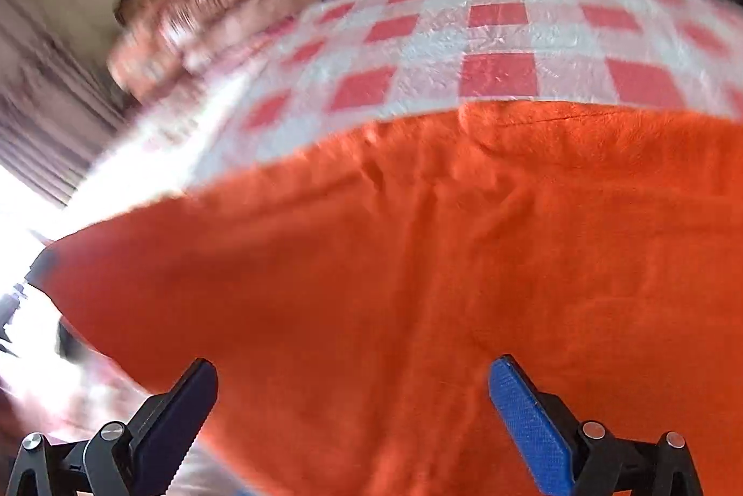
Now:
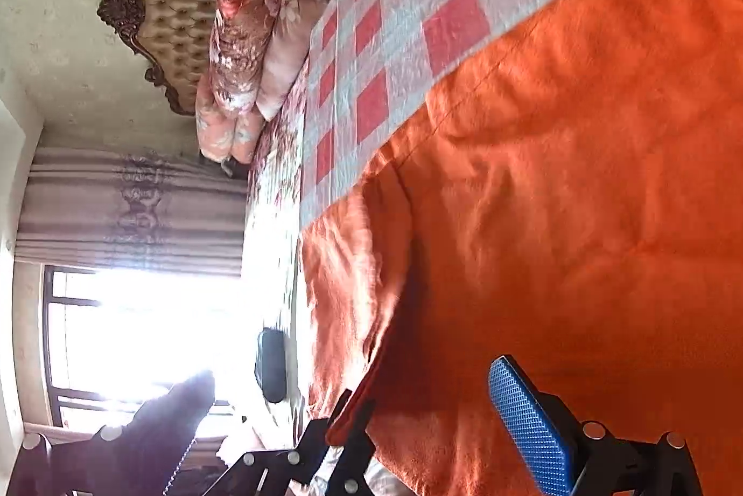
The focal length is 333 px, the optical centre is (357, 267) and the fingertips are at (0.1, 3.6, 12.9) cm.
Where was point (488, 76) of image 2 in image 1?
[550, 120]
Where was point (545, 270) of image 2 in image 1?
[550, 288]
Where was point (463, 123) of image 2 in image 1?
[503, 141]
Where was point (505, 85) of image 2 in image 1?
[563, 135]
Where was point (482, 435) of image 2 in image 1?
[436, 449]
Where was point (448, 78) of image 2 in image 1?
[499, 103]
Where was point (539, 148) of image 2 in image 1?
[573, 193]
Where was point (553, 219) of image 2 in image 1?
[569, 251]
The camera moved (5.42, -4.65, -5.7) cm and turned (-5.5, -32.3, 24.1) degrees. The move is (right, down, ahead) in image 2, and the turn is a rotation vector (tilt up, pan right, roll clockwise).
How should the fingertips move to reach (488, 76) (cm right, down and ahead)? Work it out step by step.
Same point in image 1: (550, 120)
Lens distortion: too large to triangulate
Depth by eye ≈ 12.1 cm
Right of the camera ≈ 5.8 cm
Down from the camera ≈ -8.4 cm
Offset = (right, down, depth) - fingertips = (5.8, -8.4, 12.1) - (0.1, 3.6, 12.9) = (5.7, -12.0, -0.8) cm
Would closing now pinch that exact spot? no
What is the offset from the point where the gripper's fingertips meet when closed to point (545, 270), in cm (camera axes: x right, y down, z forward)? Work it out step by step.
Same point in image 1: (550, 288)
Lens distortion: noticeable, but triangulation still works here
With the camera's turn undone = (550, 288) rotated by (5.5, 32.3, -24.1) degrees = (964, 45)
Parallax in x = 964 - 545 = 419 px
Pixels from centre = 964 - 357 = 607 px
Depth = (focal length · move right - pixels from centre · move ahead) / parallax = (333 · 5.42 - 607 · (-5.7)) / 419 = (1804.86 - (-3459.9)) / 419 = 5264.76 / 419 = 12.6 cm
Right of the camera ≈ 8.0 cm
Down from the camera ≈ 0.1 cm
Offset = (right, down, depth) - fingertips = (8.0, 0.1, 12.6) - (0.1, 3.6, 12.9) = (7.9, -3.5, -0.3) cm
Would closing now pinch that exact spot? no
